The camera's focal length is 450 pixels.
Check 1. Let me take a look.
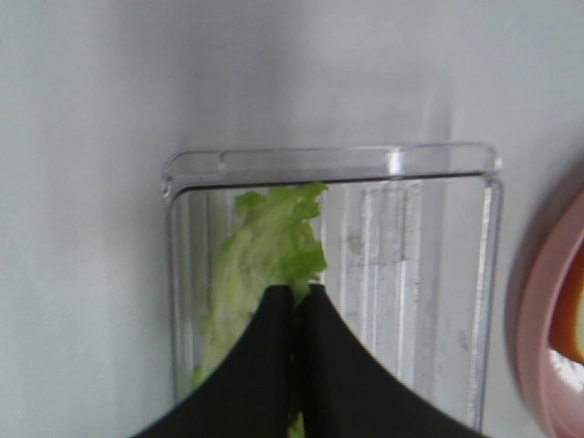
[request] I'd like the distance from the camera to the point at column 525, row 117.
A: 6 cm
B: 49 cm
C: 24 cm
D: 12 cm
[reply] C
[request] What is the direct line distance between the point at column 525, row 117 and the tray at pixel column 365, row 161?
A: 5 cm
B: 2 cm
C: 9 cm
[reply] C
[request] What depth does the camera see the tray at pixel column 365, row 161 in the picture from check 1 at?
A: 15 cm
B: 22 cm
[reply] B
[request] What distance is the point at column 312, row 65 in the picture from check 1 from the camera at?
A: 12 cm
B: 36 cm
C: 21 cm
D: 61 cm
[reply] C
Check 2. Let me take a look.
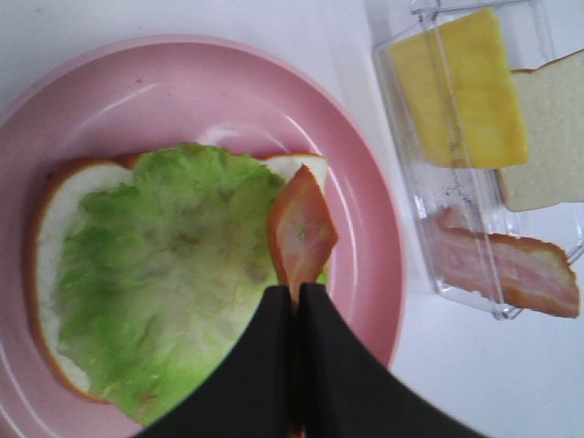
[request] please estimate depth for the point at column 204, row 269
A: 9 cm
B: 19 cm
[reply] B
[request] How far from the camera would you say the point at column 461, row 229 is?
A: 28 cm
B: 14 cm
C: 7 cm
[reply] A
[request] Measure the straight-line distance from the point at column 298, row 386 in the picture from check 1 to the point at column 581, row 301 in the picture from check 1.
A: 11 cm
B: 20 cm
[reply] B
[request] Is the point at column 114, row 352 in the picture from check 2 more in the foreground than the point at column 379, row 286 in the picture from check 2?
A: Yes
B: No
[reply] A
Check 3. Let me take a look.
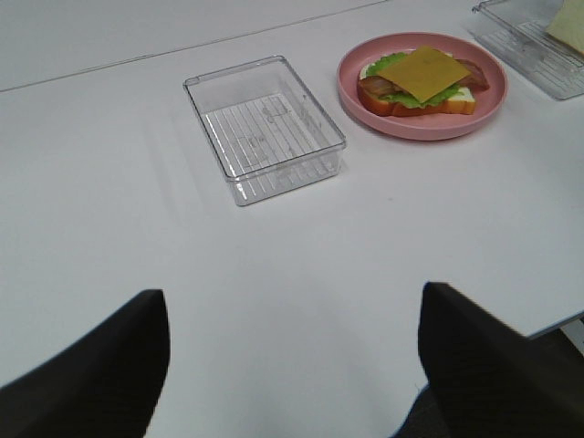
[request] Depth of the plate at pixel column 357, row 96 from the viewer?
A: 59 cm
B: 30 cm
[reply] A
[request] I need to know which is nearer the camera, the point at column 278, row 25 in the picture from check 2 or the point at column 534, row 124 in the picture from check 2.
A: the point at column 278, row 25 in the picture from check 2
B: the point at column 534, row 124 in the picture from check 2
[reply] A
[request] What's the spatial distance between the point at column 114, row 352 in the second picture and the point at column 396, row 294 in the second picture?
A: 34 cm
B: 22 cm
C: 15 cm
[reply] C
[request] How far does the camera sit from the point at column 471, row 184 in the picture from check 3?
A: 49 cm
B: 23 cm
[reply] A
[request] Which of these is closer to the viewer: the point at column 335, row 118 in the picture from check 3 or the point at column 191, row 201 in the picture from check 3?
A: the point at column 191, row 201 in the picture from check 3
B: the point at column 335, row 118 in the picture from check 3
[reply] A
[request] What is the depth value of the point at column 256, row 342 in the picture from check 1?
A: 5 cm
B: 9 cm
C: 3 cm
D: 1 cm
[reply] B
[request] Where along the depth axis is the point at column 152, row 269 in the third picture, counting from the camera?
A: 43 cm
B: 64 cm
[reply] A
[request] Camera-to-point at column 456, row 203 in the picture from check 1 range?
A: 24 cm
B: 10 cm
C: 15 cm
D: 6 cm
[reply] A
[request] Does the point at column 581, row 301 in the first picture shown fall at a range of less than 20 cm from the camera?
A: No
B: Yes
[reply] A
